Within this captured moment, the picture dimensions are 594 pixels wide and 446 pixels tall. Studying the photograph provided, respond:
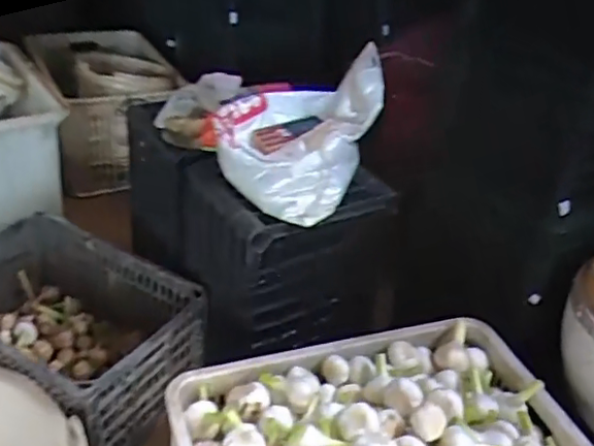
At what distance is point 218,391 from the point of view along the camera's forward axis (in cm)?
92.1

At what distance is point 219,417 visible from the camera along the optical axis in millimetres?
862

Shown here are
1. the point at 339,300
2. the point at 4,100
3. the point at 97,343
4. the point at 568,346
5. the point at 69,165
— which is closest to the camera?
the point at 568,346

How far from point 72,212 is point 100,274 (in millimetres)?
445

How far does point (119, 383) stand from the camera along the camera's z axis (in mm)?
1027

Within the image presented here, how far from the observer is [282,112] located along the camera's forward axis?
113.6cm

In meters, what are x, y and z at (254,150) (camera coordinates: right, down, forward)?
(-0.072, -0.122, 1.063)

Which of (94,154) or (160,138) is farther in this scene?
(94,154)

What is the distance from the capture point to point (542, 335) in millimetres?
1102

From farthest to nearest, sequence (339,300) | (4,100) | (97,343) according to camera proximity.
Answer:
(4,100)
(97,343)
(339,300)

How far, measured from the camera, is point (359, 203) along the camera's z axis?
3.422 feet

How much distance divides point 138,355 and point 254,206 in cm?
31.3

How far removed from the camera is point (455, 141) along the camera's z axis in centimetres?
99.5

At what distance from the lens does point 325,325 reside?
3.861 ft

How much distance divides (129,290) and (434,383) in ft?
2.389

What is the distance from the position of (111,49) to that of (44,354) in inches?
51.81

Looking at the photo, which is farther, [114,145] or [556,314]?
[114,145]

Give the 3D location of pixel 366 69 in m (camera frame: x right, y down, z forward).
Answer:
(0.115, -0.253, 1.046)

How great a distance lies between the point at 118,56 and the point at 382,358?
1634 millimetres

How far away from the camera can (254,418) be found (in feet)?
2.828

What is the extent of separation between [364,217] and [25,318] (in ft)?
2.413

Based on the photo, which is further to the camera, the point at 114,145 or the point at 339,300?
the point at 114,145

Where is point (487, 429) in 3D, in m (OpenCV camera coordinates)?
(0.252, 0.274, 0.839)
